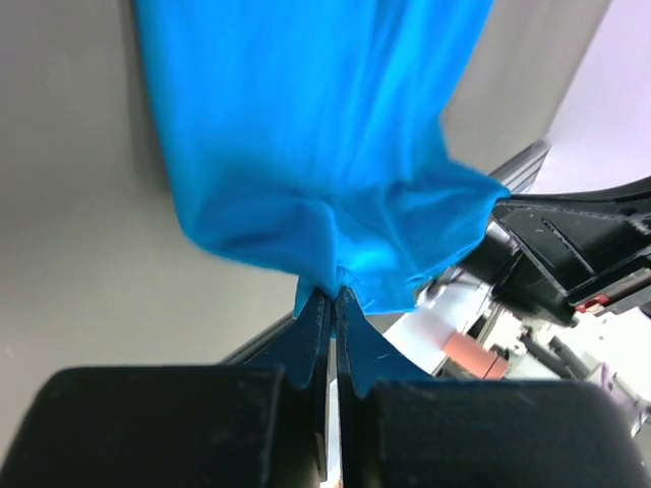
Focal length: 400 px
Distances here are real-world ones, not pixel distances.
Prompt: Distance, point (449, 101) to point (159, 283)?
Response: I get 24.4 centimetres.

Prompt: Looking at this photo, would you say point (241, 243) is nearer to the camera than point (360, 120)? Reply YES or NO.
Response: YES

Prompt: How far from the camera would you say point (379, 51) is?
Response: I'd say 19.9 centimetres.

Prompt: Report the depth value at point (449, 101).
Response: That's 30.2 centimetres.

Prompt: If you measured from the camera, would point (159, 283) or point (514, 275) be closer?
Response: Point (159, 283) is nearer.

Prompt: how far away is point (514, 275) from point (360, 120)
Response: approx 31.5 centimetres

